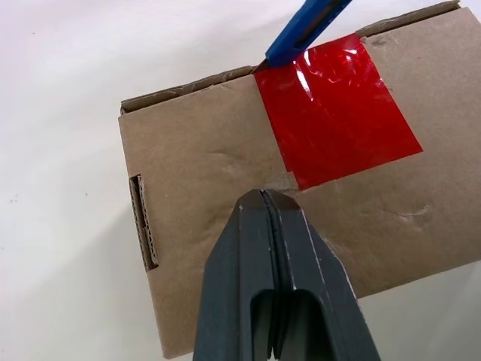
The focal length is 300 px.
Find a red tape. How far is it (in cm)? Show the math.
Pixel: (340, 125)
Endpoints: (273, 131), (388, 92)
Span in pixels = √((388 - 273)² + (131 - 92)²) = 121 px
Actual span ≈ 4.7 cm
Depth = focal length × actual span / span in pixels = 300 × 4.7 / 121 = 11.7 cm
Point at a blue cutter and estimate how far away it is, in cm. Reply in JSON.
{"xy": [316, 14], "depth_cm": 9.5}
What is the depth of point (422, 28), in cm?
12.1
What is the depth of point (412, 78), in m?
0.115
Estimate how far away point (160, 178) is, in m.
0.108
